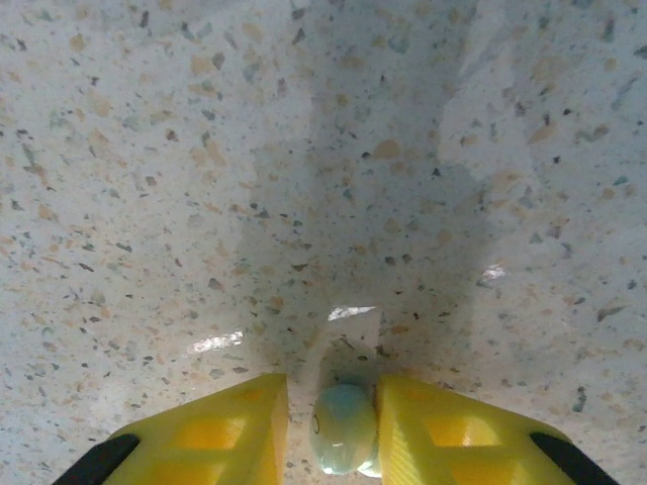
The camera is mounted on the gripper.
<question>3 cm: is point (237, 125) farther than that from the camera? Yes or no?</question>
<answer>yes</answer>
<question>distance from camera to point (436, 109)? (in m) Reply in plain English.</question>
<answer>Seen from the camera, point (436, 109) lies at a depth of 0.067 m.</answer>
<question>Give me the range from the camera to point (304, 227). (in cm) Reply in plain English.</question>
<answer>Point (304, 227) lies at roughly 7.9 cm from the camera.</answer>
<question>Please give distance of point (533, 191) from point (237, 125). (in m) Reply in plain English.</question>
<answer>A straight line from point (533, 191) to point (237, 125) would be 0.055 m long.</answer>
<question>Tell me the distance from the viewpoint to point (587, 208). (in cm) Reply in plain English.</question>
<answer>Point (587, 208) lies at roughly 7.1 cm from the camera.</answer>
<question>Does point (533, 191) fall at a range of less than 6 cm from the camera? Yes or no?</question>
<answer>no</answer>
